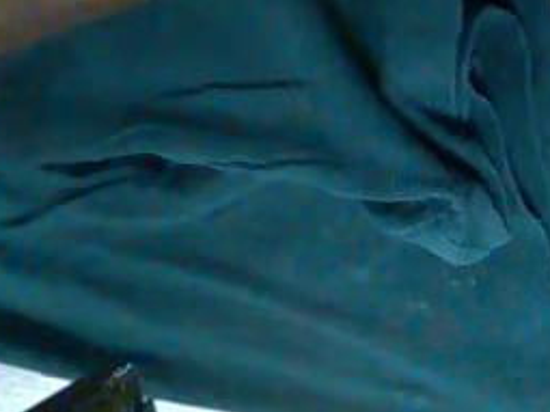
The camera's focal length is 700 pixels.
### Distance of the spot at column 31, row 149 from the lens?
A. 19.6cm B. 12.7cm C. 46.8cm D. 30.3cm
D

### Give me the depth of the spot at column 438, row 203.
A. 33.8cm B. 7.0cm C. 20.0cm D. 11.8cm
C

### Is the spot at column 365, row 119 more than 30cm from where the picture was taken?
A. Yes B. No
B

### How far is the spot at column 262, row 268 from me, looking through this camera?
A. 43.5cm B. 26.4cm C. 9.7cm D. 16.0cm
B

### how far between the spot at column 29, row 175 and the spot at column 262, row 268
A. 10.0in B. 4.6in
B

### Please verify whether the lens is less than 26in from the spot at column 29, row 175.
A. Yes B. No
A

